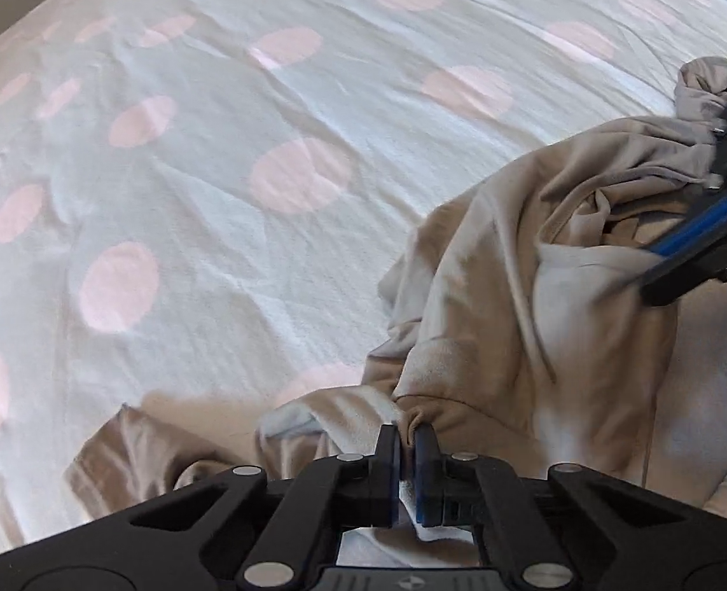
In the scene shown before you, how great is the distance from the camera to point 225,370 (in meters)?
0.27

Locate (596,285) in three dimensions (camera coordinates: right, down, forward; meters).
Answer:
(0.088, -0.005, 0.165)

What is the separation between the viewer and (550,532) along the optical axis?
64 mm

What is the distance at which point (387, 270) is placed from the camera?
0.28 m

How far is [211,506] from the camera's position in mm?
84

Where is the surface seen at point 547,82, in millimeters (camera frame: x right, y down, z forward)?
(150, -183, 350)

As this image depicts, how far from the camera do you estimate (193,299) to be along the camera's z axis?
292 mm

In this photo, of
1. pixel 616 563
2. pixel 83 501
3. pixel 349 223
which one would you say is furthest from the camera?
pixel 349 223

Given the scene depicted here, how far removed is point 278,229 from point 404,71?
7.18 inches

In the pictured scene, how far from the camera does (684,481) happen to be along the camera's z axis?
0.700 ft

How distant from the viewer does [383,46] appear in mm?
394

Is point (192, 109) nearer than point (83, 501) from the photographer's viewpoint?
No

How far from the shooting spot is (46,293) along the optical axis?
0.32 meters

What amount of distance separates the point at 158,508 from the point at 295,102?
35.5 cm

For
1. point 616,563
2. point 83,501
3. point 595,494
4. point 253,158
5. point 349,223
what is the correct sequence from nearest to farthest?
point 616,563
point 595,494
point 83,501
point 349,223
point 253,158

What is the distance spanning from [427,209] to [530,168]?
7.9 cm

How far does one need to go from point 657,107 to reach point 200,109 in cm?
39.8

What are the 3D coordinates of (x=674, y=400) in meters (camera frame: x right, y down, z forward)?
(0.182, 0.060, 0.231)

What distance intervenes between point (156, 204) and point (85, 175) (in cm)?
11.0

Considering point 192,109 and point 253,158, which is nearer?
point 253,158

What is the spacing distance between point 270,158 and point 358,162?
6.7 cm

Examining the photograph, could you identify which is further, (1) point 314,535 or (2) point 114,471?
(2) point 114,471

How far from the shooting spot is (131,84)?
0.43 metres
